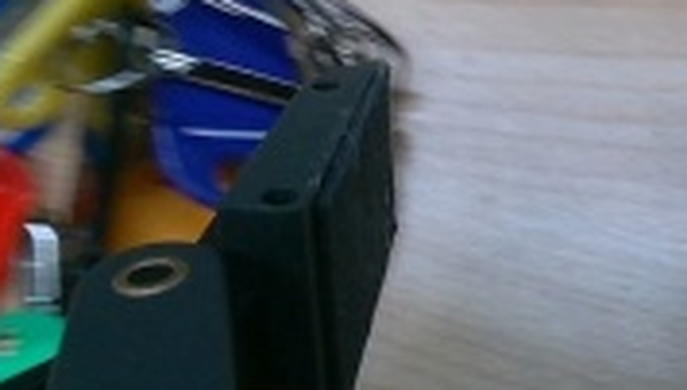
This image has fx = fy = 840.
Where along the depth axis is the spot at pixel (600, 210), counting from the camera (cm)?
roughly 12.3 centimeters
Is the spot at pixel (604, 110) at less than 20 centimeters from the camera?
yes
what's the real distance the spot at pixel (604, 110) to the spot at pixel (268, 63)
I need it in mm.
roughly 53 millimeters
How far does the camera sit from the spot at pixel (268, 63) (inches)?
roughly 5.3 inches
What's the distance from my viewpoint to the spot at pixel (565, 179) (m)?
roughly 0.126 meters
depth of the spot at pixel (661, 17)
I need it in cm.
roughly 13.4 centimeters
